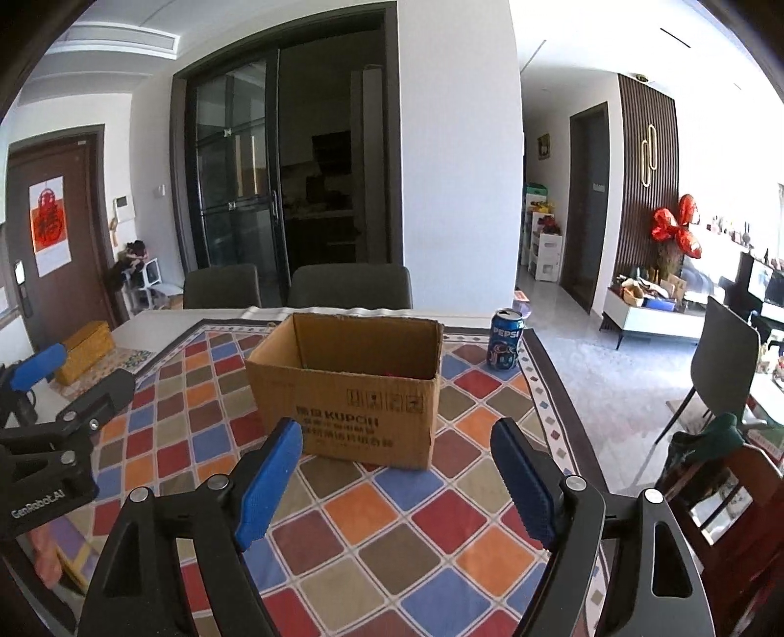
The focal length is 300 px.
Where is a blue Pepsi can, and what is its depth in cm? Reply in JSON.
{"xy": [507, 321], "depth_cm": 51.4}
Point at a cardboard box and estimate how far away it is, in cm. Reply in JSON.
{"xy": [357, 381], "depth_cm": 30.7}
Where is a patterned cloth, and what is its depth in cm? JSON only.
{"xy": [366, 549], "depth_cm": 27.1}
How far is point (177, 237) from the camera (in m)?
1.611
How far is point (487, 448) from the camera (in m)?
0.398
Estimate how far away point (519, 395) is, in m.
0.496
